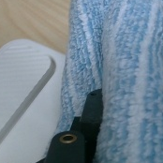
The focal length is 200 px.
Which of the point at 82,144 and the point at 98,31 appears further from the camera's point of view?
the point at 98,31

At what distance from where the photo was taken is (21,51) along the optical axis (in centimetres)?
17.5

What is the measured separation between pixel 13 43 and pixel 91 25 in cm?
9.5

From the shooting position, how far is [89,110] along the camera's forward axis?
0.277ft

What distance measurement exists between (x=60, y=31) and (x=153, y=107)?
0.137 m

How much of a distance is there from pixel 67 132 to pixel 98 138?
14 millimetres

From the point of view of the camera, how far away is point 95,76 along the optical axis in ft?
0.340

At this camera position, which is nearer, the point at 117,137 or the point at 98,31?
the point at 117,137

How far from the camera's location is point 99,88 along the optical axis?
102mm

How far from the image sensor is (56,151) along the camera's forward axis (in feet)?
0.219

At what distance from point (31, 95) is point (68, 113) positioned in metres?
0.046

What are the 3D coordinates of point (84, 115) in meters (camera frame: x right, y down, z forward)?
(0.001, 0.014, 0.081)

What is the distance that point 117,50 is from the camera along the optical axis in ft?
0.268

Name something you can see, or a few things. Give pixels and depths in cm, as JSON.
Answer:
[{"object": "blue cloth", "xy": [142, 75], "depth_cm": 7.0}]

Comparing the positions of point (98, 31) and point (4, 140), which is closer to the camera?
point (98, 31)

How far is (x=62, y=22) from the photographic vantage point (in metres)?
0.188

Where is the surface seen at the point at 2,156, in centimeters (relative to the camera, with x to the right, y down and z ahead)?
(-4.5, 4.3, 12.2)

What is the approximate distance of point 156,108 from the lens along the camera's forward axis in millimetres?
62
